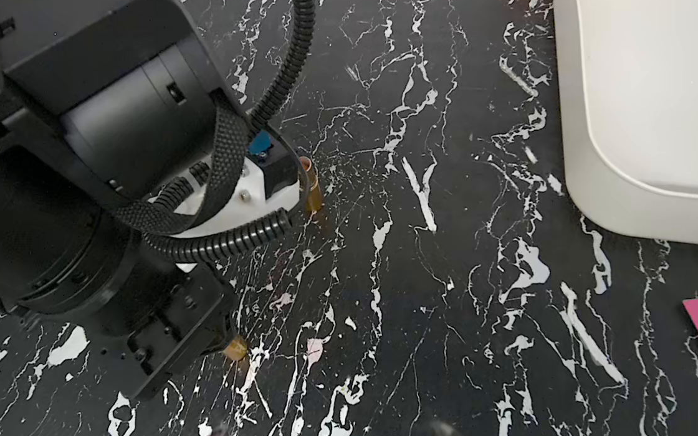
(1) distance from camera to the spot at (x=654, y=246), in millimeters? No need to be exact.
Solution: The depth of the spot at (x=654, y=246) is 349 mm.
(2) Estimate depth: the spot at (x=340, y=240). (Unit: millimeters) No need to be exact.
Solution: The depth of the spot at (x=340, y=240) is 381 mm.
(3) How far into the scene is the spot at (x=204, y=425), counting from the camera, in millimeters? No need to be exact.
Solution: Looking through the camera, the spot at (x=204, y=425) is about 320 mm away.
(4) Can you tell how far the spot at (x=336, y=327) is from the camera, in millimeters? No need to be exact.
Solution: The photo places the spot at (x=336, y=327) at a depth of 345 mm.
